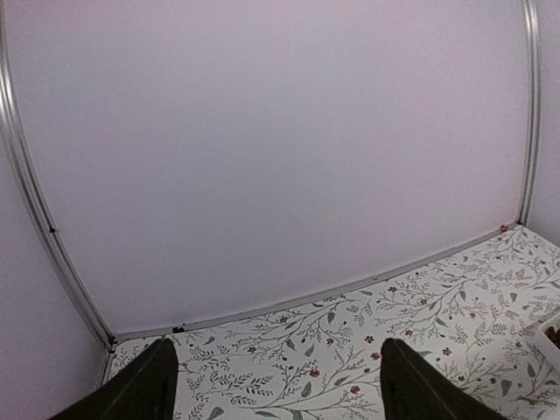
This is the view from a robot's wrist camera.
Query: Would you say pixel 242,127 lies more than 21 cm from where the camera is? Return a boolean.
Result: True
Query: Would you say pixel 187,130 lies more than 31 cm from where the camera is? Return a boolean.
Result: True
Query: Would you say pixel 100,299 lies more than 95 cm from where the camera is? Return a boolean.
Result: False
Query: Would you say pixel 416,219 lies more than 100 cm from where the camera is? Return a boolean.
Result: False
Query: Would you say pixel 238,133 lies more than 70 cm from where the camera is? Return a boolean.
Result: False
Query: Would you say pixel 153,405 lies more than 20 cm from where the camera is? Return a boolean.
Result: False
